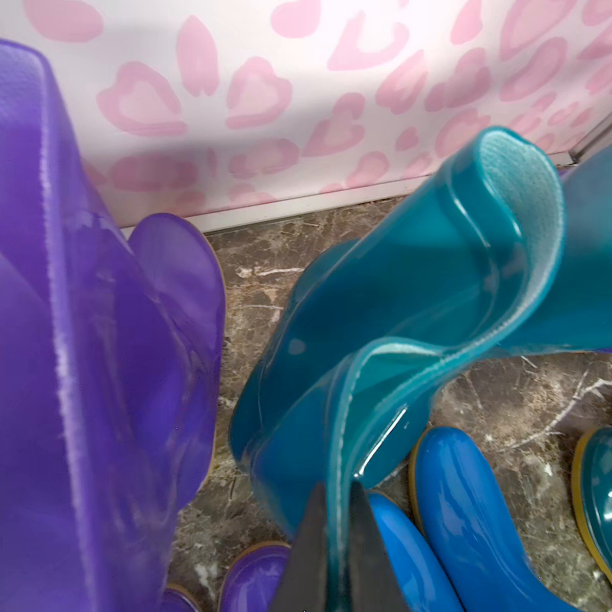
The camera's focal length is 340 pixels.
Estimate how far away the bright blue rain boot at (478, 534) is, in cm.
29.0
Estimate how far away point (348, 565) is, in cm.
7.0
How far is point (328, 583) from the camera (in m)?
0.07
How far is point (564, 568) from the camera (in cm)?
35.3
